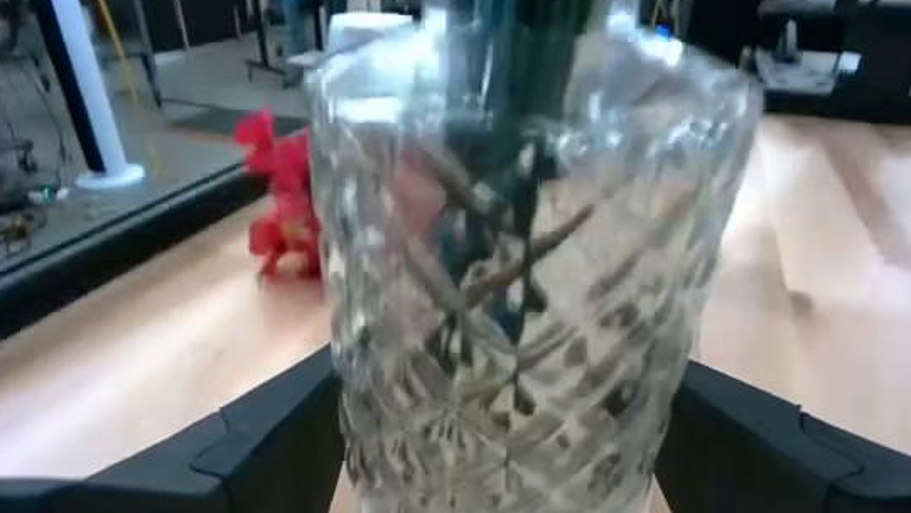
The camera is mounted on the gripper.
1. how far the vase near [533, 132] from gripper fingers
6.4 centimeters away.
